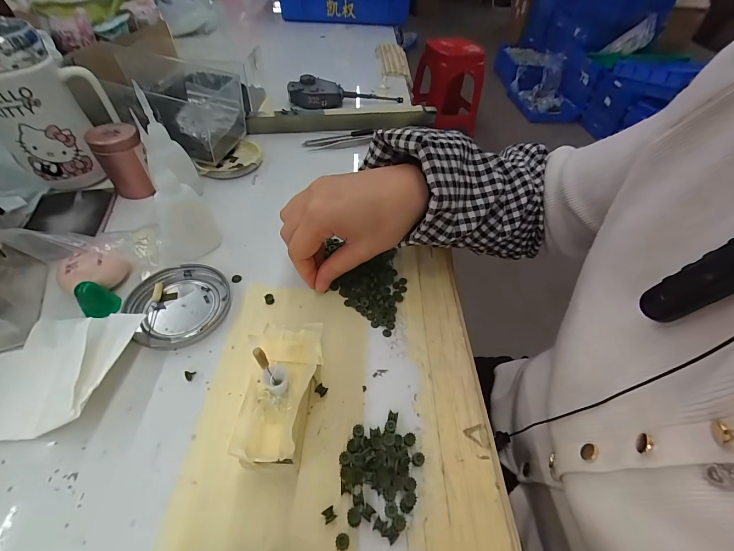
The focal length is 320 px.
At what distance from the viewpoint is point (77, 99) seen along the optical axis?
1.094ft

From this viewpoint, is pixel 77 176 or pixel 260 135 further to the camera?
pixel 260 135

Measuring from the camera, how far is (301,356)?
0.21 m

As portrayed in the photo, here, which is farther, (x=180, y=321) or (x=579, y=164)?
(x=579, y=164)

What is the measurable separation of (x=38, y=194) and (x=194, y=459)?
0.34 m

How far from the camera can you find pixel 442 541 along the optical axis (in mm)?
180

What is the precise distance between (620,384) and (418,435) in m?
0.13

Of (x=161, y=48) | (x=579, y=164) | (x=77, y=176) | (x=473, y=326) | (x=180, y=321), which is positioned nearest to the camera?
(x=180, y=321)

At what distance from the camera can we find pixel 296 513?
0.18 m

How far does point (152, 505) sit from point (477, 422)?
0.20 metres

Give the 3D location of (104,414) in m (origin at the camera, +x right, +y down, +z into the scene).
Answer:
(-0.173, 0.092, 0.212)

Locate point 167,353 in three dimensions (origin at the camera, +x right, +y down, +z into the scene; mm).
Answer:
(-150, 59, 241)

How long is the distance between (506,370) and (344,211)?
0.31 m

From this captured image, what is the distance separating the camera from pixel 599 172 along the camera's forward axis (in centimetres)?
26.1

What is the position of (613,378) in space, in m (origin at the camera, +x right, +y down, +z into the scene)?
(0.150, 0.063, 0.195)

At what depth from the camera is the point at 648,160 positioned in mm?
205

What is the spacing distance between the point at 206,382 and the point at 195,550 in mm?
94

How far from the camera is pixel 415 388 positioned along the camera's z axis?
0.24m

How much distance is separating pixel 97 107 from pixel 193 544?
1.343 ft

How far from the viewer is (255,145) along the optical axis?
42.1cm

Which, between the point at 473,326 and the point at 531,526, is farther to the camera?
the point at 473,326

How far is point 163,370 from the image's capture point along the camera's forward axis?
0.23 meters

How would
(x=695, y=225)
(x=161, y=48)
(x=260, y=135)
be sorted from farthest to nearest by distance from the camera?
(x=161, y=48) > (x=260, y=135) > (x=695, y=225)
